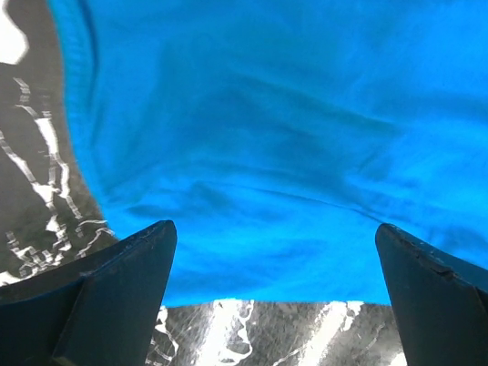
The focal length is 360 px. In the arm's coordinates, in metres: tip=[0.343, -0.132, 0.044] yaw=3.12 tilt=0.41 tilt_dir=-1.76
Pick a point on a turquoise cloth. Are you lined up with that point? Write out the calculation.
Turquoise cloth: pixel (281, 110)
Going straight down, the gripper lands at: (271, 197)
Error right in the image ≈ 0.004 m
Error up in the image ≈ 0.044 m
Image right, in the arm's axes = (cos(yaw), sin(yaw)) = (cos(3.12), sin(3.12)) = (-1.000, 0.022)
Image up, in the arm's axes = (-sin(yaw), cos(yaw)) = (-0.022, -1.000)
Move = error right · image right + error up · image up = 0.004 · (-1.000, 0.022) + 0.044 · (-0.022, -1.000) = (-0.005, -0.044) m
Goal = tip + move = (0.343, -0.132) + (-0.005, -0.044) = (0.338, -0.176) m
Distance to move = √((-0.005)² + (-0.044)²) = 0.044 m
Lined up (within 0.02 m)? 0.044 ≥ 0.02, so no
